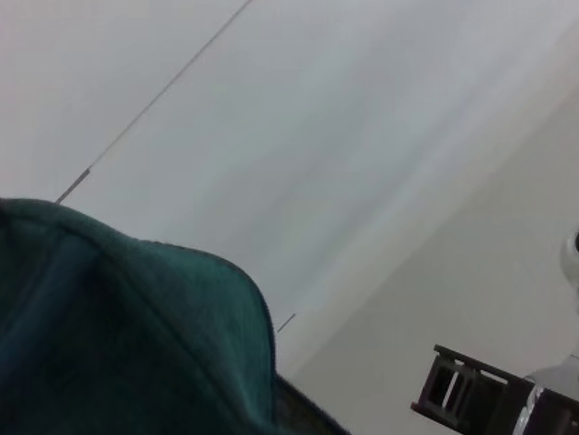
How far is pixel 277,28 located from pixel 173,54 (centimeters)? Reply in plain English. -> distance from pixel 277,28 to pixel 173,54 is roughly 11.3 cm
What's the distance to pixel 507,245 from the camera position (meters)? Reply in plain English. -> The estimated depth of pixel 507,245 from the camera is 1.629 m.
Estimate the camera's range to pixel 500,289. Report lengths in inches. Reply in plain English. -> Relative to the camera, pixel 500,289 sits at a depth of 63.5 in.
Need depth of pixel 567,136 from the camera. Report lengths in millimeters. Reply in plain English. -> The camera is separated from pixel 567,136 by 1664 mm.
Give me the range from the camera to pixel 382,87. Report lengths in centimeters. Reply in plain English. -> The depth of pixel 382,87 is 93.5 cm.
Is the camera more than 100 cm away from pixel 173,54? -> No
